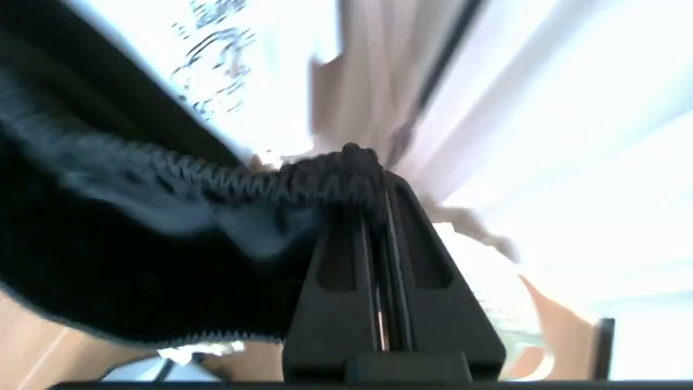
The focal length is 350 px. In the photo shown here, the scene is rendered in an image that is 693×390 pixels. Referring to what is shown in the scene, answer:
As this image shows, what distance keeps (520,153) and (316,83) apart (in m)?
0.50

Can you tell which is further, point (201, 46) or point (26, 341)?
point (26, 341)

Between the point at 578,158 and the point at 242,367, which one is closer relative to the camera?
the point at 578,158

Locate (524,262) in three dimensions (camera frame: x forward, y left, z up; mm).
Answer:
(1290, -647, -239)

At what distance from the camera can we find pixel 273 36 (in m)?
0.65

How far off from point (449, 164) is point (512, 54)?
39.5 centimetres

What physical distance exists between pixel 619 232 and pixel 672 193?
209 millimetres

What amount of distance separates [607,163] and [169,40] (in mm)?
835

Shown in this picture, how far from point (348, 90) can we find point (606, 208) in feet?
2.23

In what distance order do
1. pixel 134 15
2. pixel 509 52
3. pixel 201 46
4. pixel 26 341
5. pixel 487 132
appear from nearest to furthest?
pixel 134 15 < pixel 201 46 < pixel 509 52 < pixel 487 132 < pixel 26 341

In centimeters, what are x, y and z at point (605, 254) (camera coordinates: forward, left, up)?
(100.6, -73.8, -16.2)

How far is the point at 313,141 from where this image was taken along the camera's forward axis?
110.4cm

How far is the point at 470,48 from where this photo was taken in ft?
2.15

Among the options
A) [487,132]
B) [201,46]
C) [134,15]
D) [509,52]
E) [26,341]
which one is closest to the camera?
[134,15]

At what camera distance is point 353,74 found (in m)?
0.81

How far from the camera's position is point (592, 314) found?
1.38m

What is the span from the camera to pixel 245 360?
3.646ft

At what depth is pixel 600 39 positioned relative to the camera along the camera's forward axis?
20.97 inches

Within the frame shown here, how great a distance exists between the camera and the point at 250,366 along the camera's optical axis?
1.11 meters

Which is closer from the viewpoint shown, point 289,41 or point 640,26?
point 640,26

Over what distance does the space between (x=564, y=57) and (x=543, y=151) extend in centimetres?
25.2

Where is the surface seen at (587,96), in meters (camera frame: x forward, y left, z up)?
(0.620, -0.423, 0.177)

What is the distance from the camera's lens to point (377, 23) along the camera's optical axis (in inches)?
26.91
